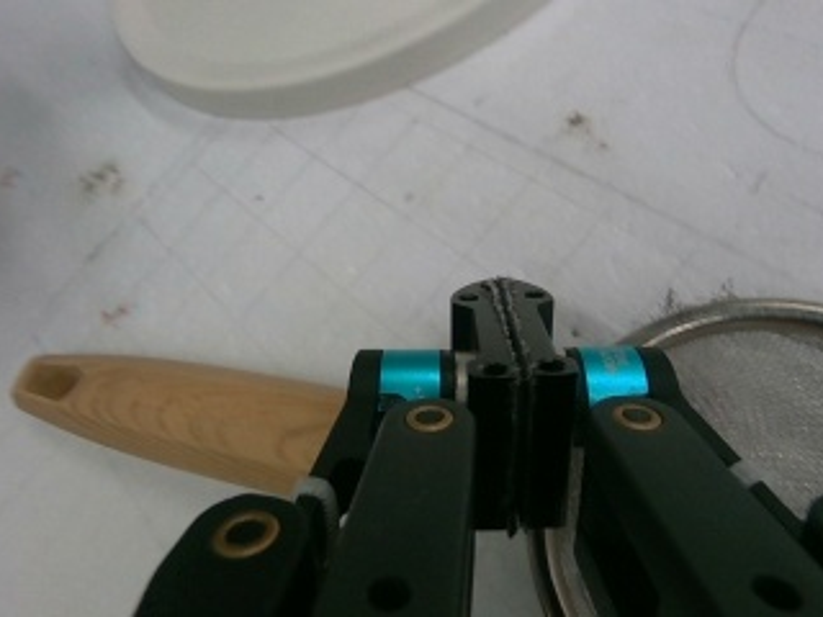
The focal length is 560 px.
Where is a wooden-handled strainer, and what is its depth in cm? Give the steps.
Location: (191, 412)
Edges: (164, 463), (184, 362)
Size in pixels = sqrt((184 - 164)^2 + (463 - 362)^2) = 103 px
True size: about 2.4 cm
Distance = focal length * true size / size in pixels = 560 * 2.4 / 103 = 13.0 cm
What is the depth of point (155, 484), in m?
0.134
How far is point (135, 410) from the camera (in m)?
0.132
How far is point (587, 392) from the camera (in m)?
0.077
